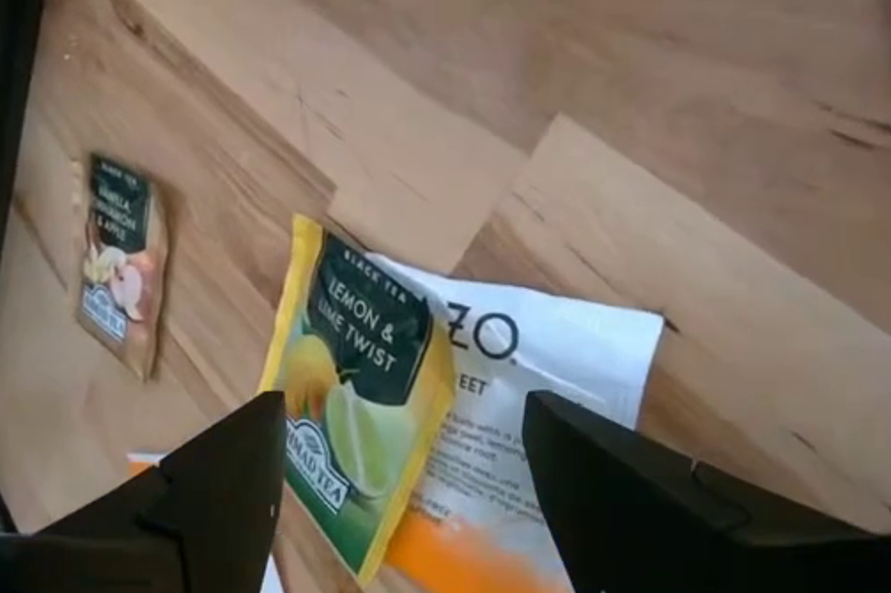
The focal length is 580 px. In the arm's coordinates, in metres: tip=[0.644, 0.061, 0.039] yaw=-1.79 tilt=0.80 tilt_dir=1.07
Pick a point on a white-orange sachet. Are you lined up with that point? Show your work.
White-orange sachet: pixel (486, 455)
Going straight down, the gripper lands at: (489, 389)
Gap right in the image ≈ 0.000 m
Gap up in the image ≈ -0.015 m
Image right, in the arm's axes = (cos(yaw), sin(yaw)) = (cos(-1.79), sin(-1.79)) = (-0.217, -0.976)
Image up, in the arm's axes = (-sin(yaw), cos(yaw)) = (0.976, -0.217)
Move = gap right * image right + gap up * image up = 0.000 * (-0.217, -0.976) + (-0.015) * (0.976, -0.217) = (-0.015, 0.003) m
New position = tip + move = (0.644, 0.061) + (-0.015, 0.003) = (0.629, 0.064) m
Length of the move = sqrt((-0.015)^2 + 0.003^2) = 0.015 m
Lined up (within 0.02 m)? 0.015 < 0.02, so yes
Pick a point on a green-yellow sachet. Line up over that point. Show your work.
Green-yellow sachet: pixel (355, 416)
Going straight down, the gripper lands at: (489, 389)
Gap right in the image ≈ -0.034 m
Gap up in the image ≈ -0.013 m
Image right, in the arm's axes = (cos(yaw), sin(yaw)) = (cos(-1.79), sin(-1.79)) = (-0.217, -0.976)
Image up, in the arm's axes = (-sin(yaw), cos(yaw)) = (0.976, -0.217)
Move = gap right * image right + gap up * image up = -0.034 * (-0.217, -0.976) + (-0.013) * (0.976, -0.217) = (-0.005, 0.036) m
New position = tip + move = (0.644, 0.061) + (-0.005, 0.036) = (0.639, 0.097) m
Length of the move = sqrt((-0.005)^2 + 0.036^2) = 0.036 m
Lined up before the move (within 0.02 m)? 0.036 >= 0.02, so no
